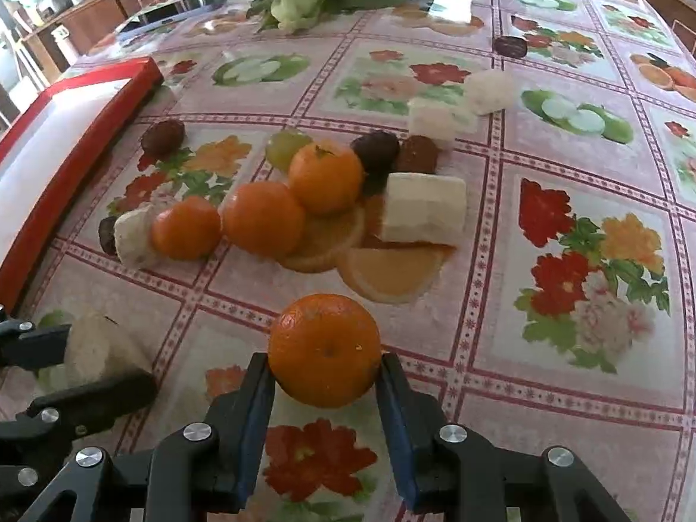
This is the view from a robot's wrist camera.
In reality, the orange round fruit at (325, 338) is 3.4 centimeters wide.
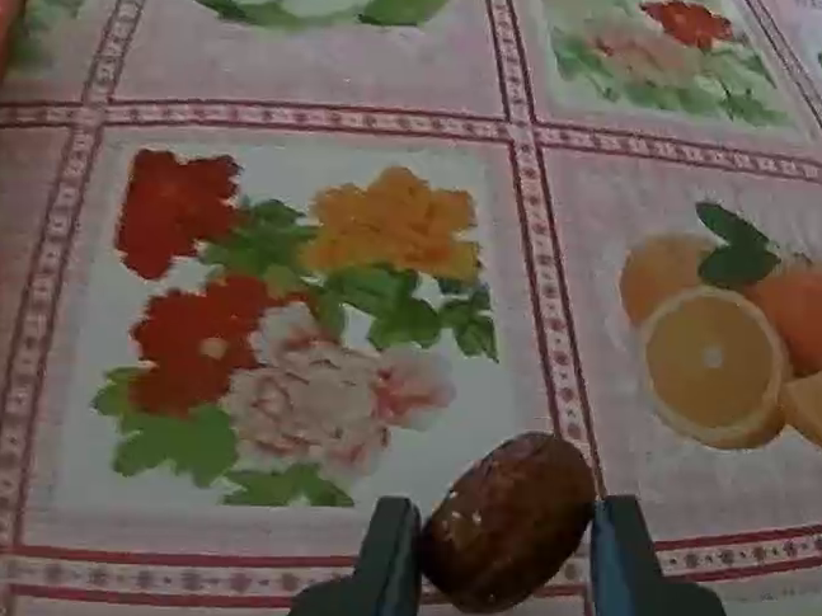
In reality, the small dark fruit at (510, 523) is 2.1 centimeters wide.
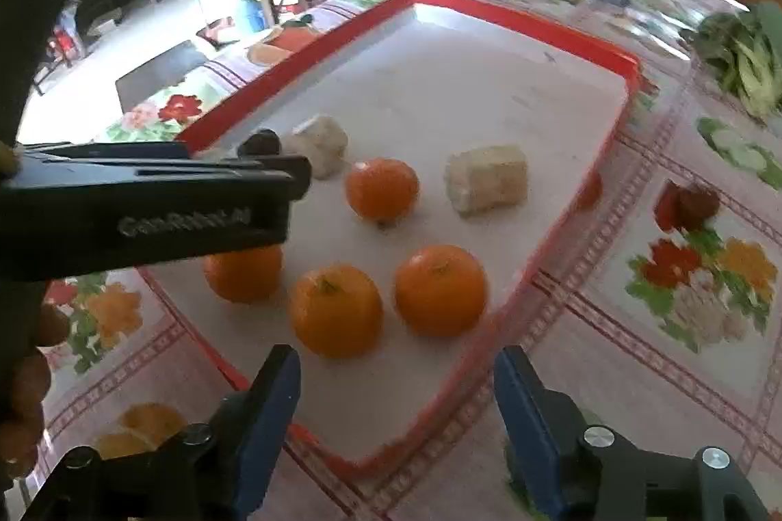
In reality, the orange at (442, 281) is 3.5 centimeters wide.
